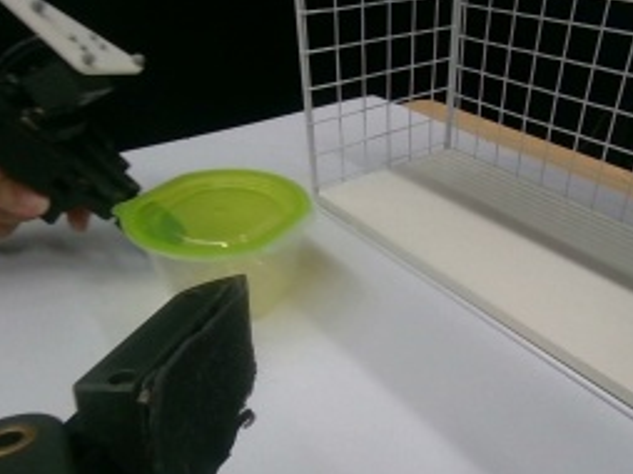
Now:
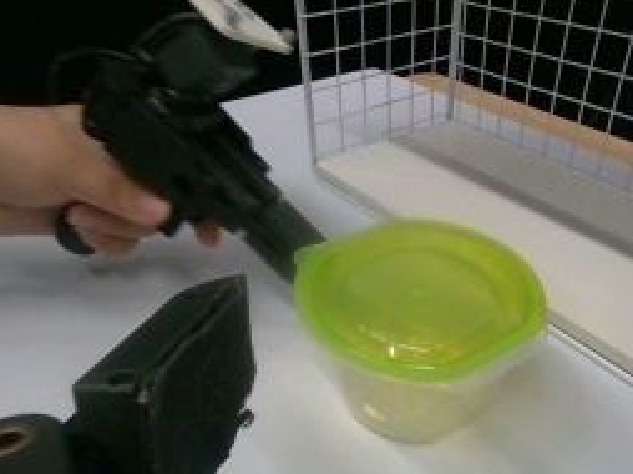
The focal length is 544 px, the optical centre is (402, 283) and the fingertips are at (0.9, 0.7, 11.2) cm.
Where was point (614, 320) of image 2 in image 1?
[609, 350]
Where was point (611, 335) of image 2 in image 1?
[607, 365]
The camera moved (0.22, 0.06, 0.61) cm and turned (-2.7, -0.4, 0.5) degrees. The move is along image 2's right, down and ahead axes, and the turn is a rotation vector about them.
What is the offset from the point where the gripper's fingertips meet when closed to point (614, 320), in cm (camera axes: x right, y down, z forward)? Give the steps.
In image 1: (609, 350)
Lens distortion: small
With the camera's turn undone = (609, 350) rotated by (2.7, 0.4, -0.5) degrees = (613, 322)
Disparity in y = 322 - 320 = 2 px, too small to triangulate
Depth by eye ≈ 29.0 cm
Right of the camera = (x - centre x) · depth / focal length = (614 - 402) · 29.0 / 544 = 11.3 cm
Down from the camera = (y - centre y) · depth / focal length = (320 - 283) · 29.0 / 544 = 2.0 cm
From the fingertips = (right, down, depth) - fingertips = (11.3, 2.0, 29.0) - (0.9, 0.7, 11.2) = (10.4, 1.3, 17.8) cm
Between the fingers? no
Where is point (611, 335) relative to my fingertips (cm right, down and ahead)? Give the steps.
In image 1: (607, 365)
Lens distortion: small
With the camera's turn undone = (607, 365) rotated by (2.7, 0.4, -0.5) degrees = (611, 337)
Disparity in y = 337 - 335 = 2 px, too small to triangulate
Depth by eye ≈ 28.0 cm
Right of the camera = (x - centre x) · depth / focal length = (611 - 402) · 28.0 / 544 = 10.8 cm
Down from the camera = (y - centre y) · depth / focal length = (335 - 283) · 28.0 / 544 = 2.7 cm
From the fingertips = (right, down, depth) - fingertips = (10.8, 2.7, 28.0) - (0.9, 0.7, 11.2) = (9.9, 2.0, 16.8) cm
Between the fingers? no
